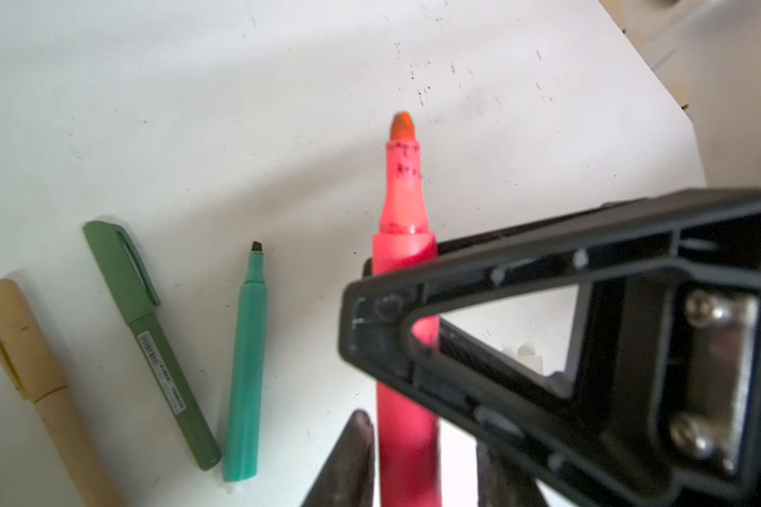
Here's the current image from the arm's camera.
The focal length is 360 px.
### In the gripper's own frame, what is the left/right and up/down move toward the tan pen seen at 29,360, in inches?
Left 7.2 in; down 1.5 in

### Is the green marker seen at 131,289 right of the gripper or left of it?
Left

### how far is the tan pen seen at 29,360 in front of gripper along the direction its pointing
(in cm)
5.8 cm

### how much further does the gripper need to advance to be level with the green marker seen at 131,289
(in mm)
90 mm

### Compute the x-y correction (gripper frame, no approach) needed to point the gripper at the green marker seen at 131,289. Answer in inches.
Left 6.1 in; down 0.9 in

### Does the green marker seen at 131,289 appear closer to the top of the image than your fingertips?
Yep

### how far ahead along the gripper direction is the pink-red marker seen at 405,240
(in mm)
9 mm

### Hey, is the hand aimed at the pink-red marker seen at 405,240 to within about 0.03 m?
Nope

